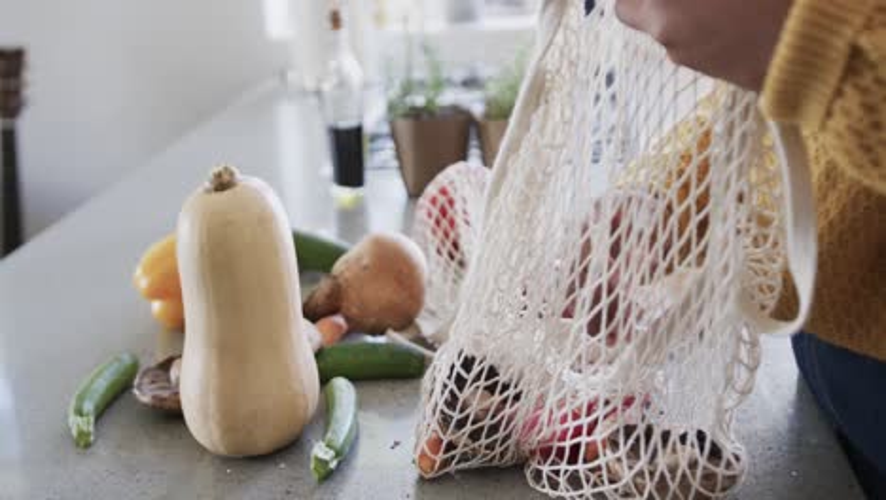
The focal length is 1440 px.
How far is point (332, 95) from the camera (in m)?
2.08
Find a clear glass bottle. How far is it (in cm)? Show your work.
Position in the image: (343, 107)
Edges: (337, 8), (349, 190)
Size in the image = √((349 − 337)² + (190 − 8)²) = 182 px
Real size ≈ 26.4 cm
Distance from the camera = focal length × real size ÷ size in the image = 1440 × 26.4 ÷ 182 = 208.9 cm
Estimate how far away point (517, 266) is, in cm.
124.9
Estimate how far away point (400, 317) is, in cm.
157.2
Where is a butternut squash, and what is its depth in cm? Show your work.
Position in the image: (243, 319)
Edges: (228, 167), (250, 455)
Size in the image = √((250 − 228)² + (455 − 167)²) = 289 px
Real size ≈ 26.5 cm
Distance from the camera = focal length × real size ÷ size in the image = 1440 × 26.5 ÷ 289 = 132.0 cm
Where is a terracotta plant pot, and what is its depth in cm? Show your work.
Position in the image: (430, 146)
Edges: (402, 173), (466, 112)
Size in the image = √((466 − 402)² + (173 − 112)²) = 88 px
Real size ≈ 12.5 cm
Distance from the camera = focal length × real size ÷ size in the image = 1440 × 12.5 ÷ 88 = 204.5 cm
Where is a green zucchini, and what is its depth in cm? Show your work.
Position in the image: (370, 362)
Edges: (317, 360), (425, 362)
Size in the image = √((425 − 317)² + (362 − 360)²) = 108 px
Real size ≈ 11.2 cm
Distance from the camera = focal length × real size ÷ size in the image = 1440 × 11.2 ÷ 108 = 149.3 cm
